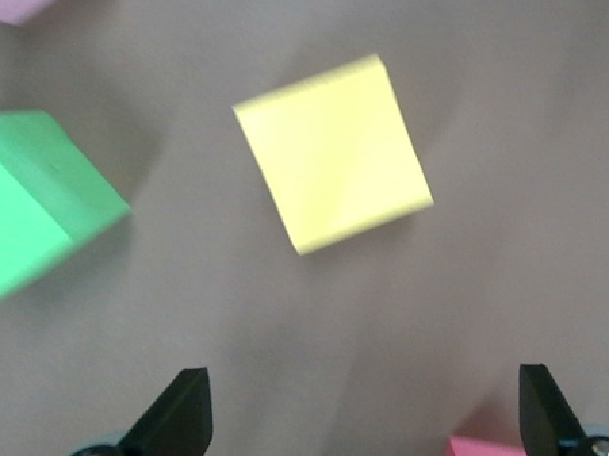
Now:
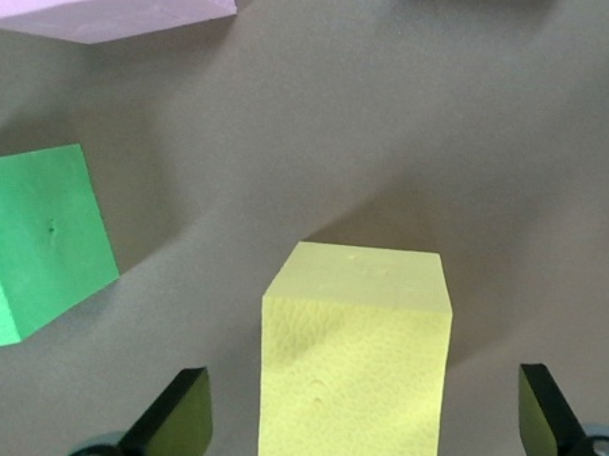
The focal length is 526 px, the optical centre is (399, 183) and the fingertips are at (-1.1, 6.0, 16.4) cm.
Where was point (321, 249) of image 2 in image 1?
[279, 99]
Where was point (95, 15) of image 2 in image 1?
out of view
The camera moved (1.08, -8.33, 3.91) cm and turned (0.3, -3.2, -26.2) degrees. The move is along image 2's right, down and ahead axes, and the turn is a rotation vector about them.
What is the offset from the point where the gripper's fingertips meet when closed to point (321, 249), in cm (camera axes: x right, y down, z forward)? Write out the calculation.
Same point in image 1: (279, 99)
Lens distortion: small
Without the rotation = (279, 99) rotated by (-0.3, 3.2, 26.2) degrees = (357, 65)
Parallax in y = 65 - 249 = -184 px
Pixels from centre = 65 - 183 = -118 px
Depth = (focal length · move down - pixels from centre · move ahead) / parallax = (526 · (-8.33) - (-118) · 3.91) / (-184) = (-4381.58 - (-461.38)) / (-184) = -3920.2 / (-184) = 21.3 cm
Right of the camera = (x - centre x) · depth / focal length = (321 - 399) · 21.3 / 526 = -3.2 cm
Down from the camera = (y - centre y) · depth / focal length = (249 - 183) · 21.3 / 526 = 2.7 cm
Offset = (right, down, depth) - fingertips = (-3.2, 2.7, 21.3) - (-1.1, 6.0, 16.4) = (-2.1, -3.3, 4.9) cm
Between the fingers? no
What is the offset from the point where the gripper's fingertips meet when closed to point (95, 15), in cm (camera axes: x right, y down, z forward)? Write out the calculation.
Same point in image 1: out of view, so can't triangulate
Depth ≈ 16.7 cm
Right of the camera ≈ -9.8 cm
Down from the camera ≈ -5.4 cm
Offset = (right, down, depth) - fingertips = (-9.8, -5.4, 16.7) - (-1.1, 6.0, 16.4) = (-8.7, -11.4, 0.3) cm
Between the fingers? no
